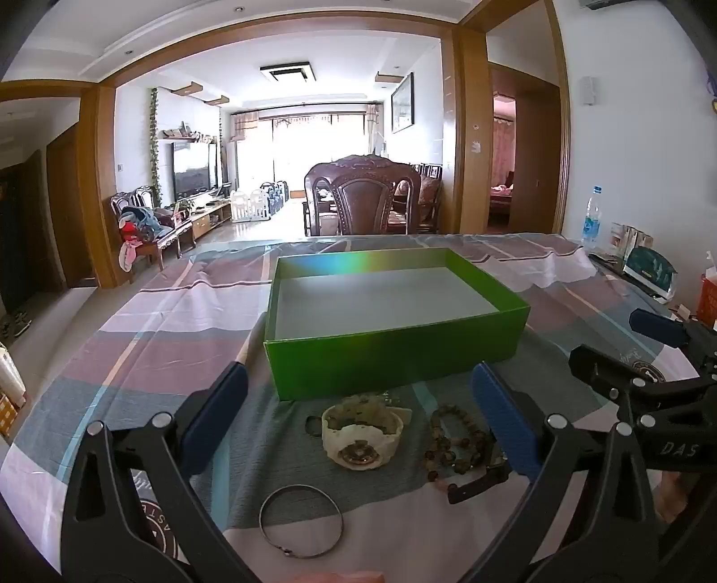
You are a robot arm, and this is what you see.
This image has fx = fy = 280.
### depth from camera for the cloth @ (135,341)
11.9in

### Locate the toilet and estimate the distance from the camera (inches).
This photo doesn't show any toilet.

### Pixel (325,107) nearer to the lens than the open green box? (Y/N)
N

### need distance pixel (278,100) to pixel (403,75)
106.0in

